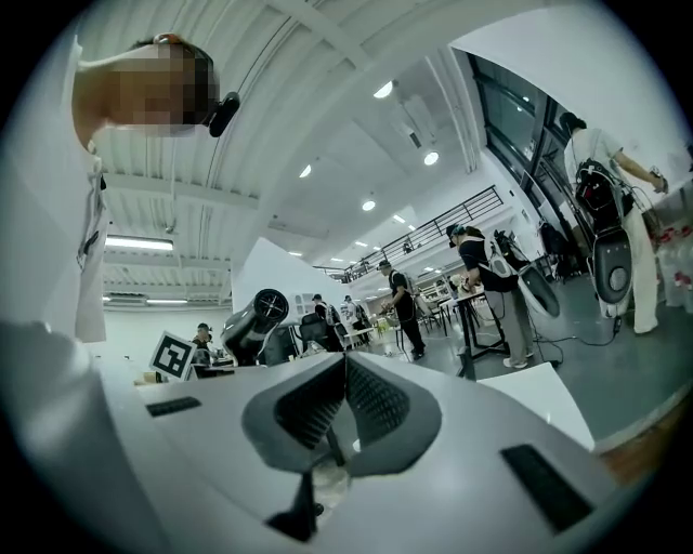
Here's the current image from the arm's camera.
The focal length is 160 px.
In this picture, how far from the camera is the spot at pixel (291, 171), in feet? About 4.7 feet.
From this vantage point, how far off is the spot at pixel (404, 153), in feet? 15.4 feet.
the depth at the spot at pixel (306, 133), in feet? Maybe 3.7 feet.
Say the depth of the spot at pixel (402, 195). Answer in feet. It's about 20.8 feet away.
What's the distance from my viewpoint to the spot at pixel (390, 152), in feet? Somewhere near 15.2 feet.
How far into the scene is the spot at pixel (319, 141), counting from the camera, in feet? About 4.0 feet from the camera.
